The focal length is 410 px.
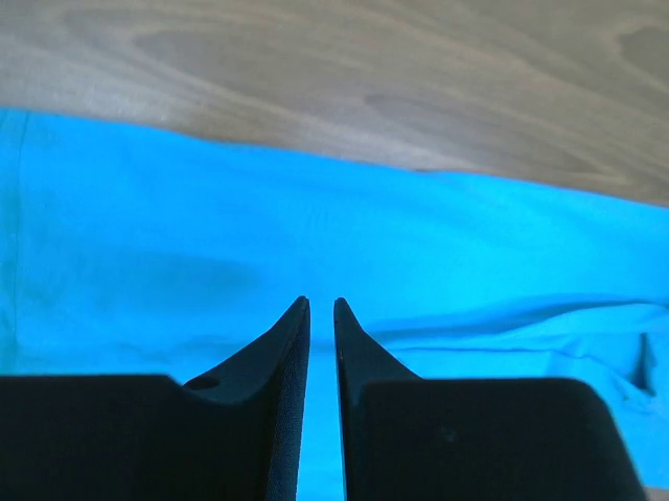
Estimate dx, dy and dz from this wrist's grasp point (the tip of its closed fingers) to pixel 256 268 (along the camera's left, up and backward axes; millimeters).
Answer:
(31, 13, -39)

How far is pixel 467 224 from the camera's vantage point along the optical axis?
8.68 inches

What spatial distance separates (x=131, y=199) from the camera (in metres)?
0.164

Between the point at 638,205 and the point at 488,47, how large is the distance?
15.1 centimetres

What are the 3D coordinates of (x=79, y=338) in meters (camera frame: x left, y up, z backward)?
(0.108, -0.035, -0.169)

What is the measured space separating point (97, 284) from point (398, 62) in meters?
0.163

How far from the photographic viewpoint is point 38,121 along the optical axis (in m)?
0.148

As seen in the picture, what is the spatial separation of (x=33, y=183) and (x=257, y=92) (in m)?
0.092

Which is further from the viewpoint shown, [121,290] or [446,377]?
[446,377]

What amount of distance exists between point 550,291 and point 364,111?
0.534ft

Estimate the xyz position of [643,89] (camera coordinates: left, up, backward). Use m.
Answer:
(-0.181, 0.099, -0.239)

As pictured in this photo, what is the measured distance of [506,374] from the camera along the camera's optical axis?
0.841 feet

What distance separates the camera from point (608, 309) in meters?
0.273

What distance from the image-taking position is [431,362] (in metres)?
0.234

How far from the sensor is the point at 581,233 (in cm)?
25.0

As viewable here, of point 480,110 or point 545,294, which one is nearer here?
point 480,110

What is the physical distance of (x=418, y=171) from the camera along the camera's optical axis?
0.204 m

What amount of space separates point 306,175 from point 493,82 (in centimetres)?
10.8

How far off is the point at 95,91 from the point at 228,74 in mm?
50

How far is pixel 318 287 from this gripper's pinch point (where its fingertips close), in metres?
0.052

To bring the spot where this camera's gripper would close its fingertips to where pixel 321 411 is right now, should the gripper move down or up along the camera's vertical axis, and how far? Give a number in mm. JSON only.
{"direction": "down", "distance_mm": 64}

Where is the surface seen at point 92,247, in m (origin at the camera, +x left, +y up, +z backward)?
(0.098, 0.003, -0.163)

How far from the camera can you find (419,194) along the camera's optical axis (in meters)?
0.206

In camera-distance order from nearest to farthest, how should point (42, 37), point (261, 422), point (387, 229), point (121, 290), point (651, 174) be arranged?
point (261, 422), point (42, 37), point (121, 290), point (387, 229), point (651, 174)

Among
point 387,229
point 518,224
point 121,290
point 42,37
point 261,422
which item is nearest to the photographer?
point 261,422

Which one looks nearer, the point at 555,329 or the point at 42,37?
the point at 42,37

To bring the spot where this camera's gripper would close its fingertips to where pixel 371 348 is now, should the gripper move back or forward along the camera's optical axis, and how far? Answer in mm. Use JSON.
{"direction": "back", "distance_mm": 54}
